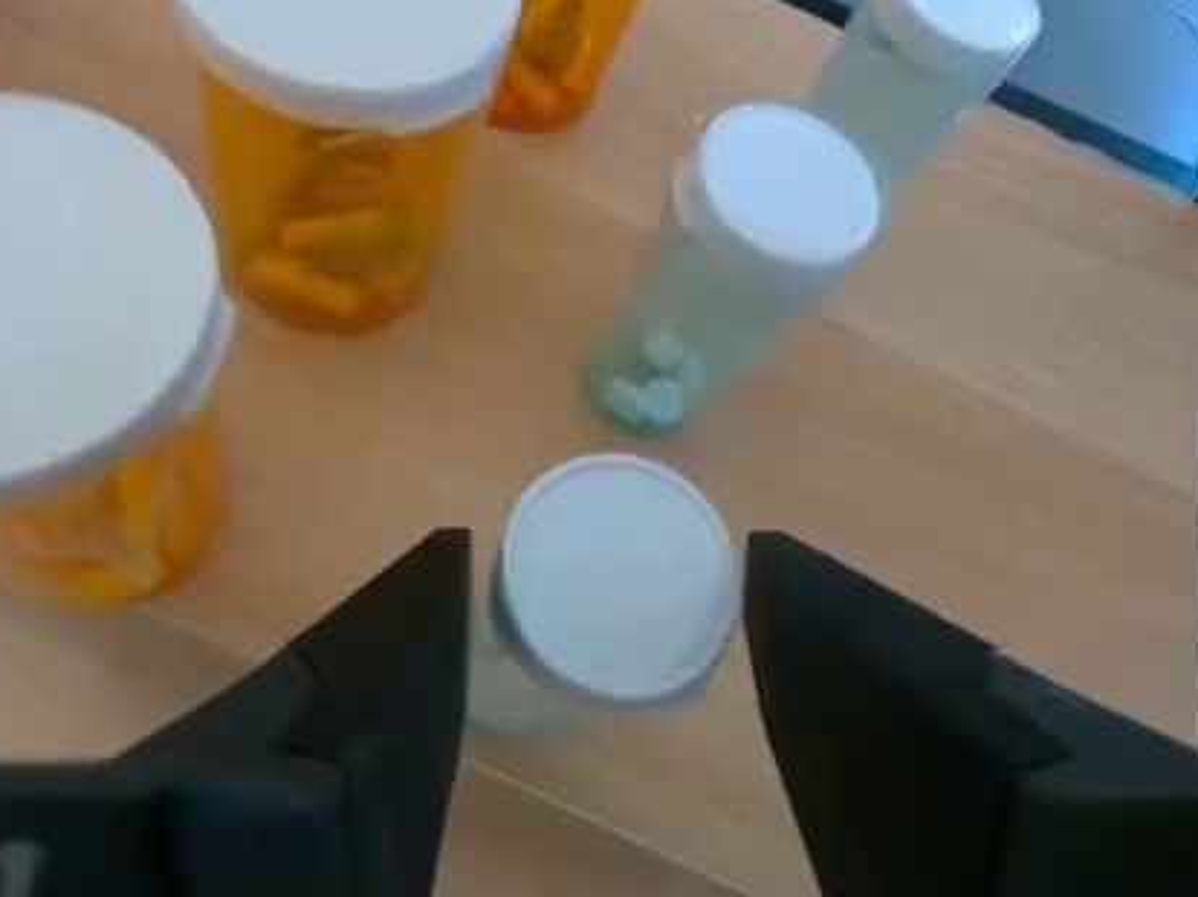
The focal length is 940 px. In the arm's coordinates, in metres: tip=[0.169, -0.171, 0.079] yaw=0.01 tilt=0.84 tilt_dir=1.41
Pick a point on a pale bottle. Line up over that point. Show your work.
Pale bottle: at (609, 583)
Spot straight below the gripper: (607, 574)
Error right in the image ≈ -0.001 m
Error up in the image ≈ -0.003 m
Image right, in the arm's axes = (cos(yaw), sin(yaw)) = (cos(0.01), sin(0.01)) = (1.000, 0.010)
Image up, in the arm's axes = (-sin(yaw), cos(yaw)) = (-0.010, 1.000)
Move = error right × image right + error up × image up = -0.001 × (1.000, 0.010) + (-0.003) × (-0.010, 1.000) = (-0.001, -0.003) m
Goal = tip + move = (0.169, -0.171) + (-0.001, -0.003) = (0.168, -0.174) m
Distance to move = √((-0.001)² + (-0.003)²) = 0.003 m
Lined up before the move (within 0.02 m)? 0.003 < 0.02, so yes
